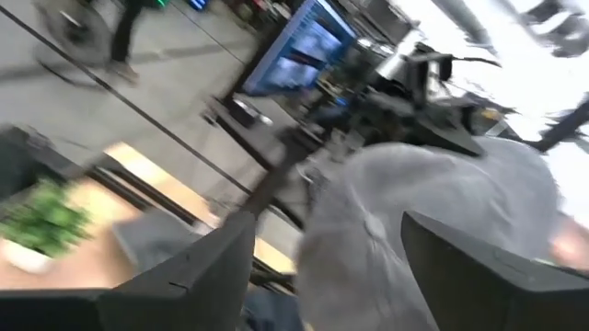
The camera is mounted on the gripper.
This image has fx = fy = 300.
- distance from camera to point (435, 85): 14 inches.
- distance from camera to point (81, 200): 26 inches.
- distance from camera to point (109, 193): 28 inches.
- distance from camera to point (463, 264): 3 inches.
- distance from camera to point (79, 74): 93 inches.
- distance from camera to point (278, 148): 48 inches.
